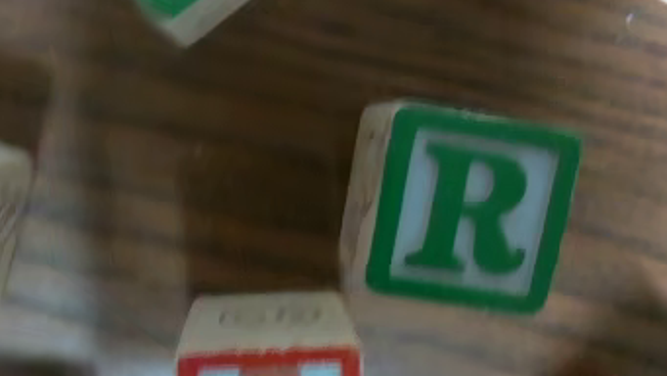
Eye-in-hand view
Operator: Looking at this photo, what's the depth of the spot at pixel <90, 288> (inches)?
Robot: approx. 4.8 inches
Operator: What distance separates the spot at pixel <218, 271> from the spot at pixel <90, 288> (inches)?
Robot: approx. 1.0 inches
Operator: How far does the spot at pixel <574, 79> sit from the spot at pixel <550, 141> (inches)?
Robot: approx. 1.5 inches
Operator: Need depth of the spot at pixel <656, 151> from the camera. Use inches.
Robot: approx. 5.2 inches
